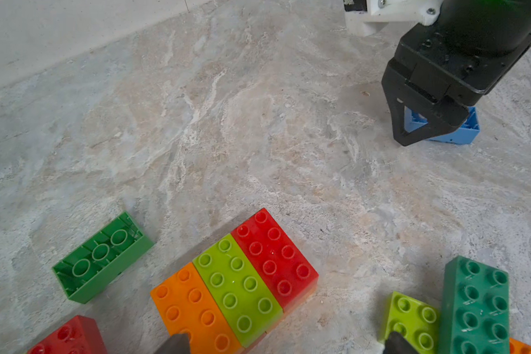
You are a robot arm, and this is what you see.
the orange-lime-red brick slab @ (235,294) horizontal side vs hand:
left
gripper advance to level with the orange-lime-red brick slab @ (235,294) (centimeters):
7
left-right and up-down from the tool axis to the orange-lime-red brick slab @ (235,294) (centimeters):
3 to the left; 5 down
